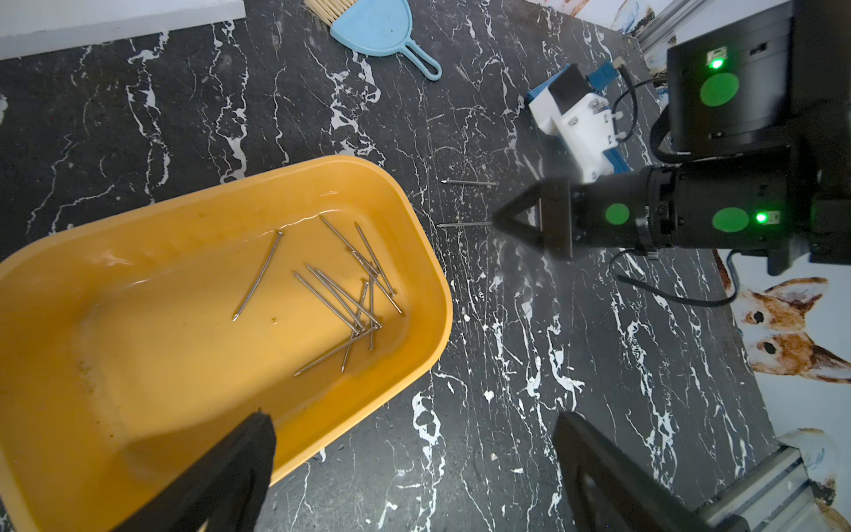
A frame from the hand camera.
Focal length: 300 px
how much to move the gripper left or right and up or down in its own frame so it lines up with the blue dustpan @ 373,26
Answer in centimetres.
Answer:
left 4.7 cm; up 15.6 cm
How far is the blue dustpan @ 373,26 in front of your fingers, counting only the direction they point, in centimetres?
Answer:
35.0 cm
